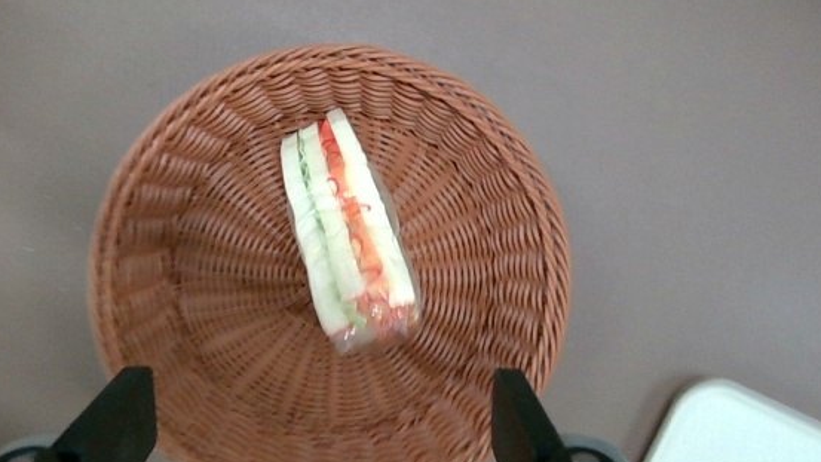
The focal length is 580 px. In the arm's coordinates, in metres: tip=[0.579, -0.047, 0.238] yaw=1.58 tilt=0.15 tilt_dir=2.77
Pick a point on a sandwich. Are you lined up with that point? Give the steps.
Sandwich: at (345, 233)
Spot straight below the gripper: (331, 295)
Gap right in the picture ≈ 0.007 m
Gap up in the picture ≈ 0.029 m
Picture right, in the arm's axes = (cos(yaw), sin(yaw)) = (cos(1.58), sin(1.58)) = (-0.009, 1.000)
Picture up, in the arm's axes = (-sin(yaw), cos(yaw)) = (-1.000, -0.009)
Move = gap right × picture right + gap up × picture up = 0.007 × (-0.009, 1.000) + 0.029 × (-1.000, -0.009) = (-0.029, 0.007) m
Goal = tip + move = (0.579, -0.047) + (-0.029, 0.007) = (0.550, -0.040) m
Distance to move = √((-0.029)² + 0.007²) = 0.030 m
Lined up (within 0.02 m)? 0.030 ≥ 0.02, so no
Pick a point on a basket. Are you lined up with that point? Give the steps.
Basket: at (143, 216)
Spot straight below the gripper: (331, 295)
Gap right in the picture ≈ -0.118 m
Gap up in the picture ≈ 0.035 m
Picture right, in the arm's axes = (cos(yaw), sin(yaw)) = (cos(1.58), sin(1.58)) = (-0.009, 1.000)
Picture up, in the arm's axes = (-sin(yaw), cos(yaw)) = (-1.000, -0.009)
Move = gap right × picture right + gap up × picture up = -0.118 × (-0.009, 1.000) + 0.035 × (-1.000, -0.009) = (-0.034, -0.118) m
Goal = tip + move = (0.579, -0.047) + (-0.034, -0.118) = (0.545, -0.165) m
Distance to move = √((-0.034)² + (-0.118)²) = 0.123 m
Lined up (within 0.02 m)? 0.123 ≥ 0.02, so no
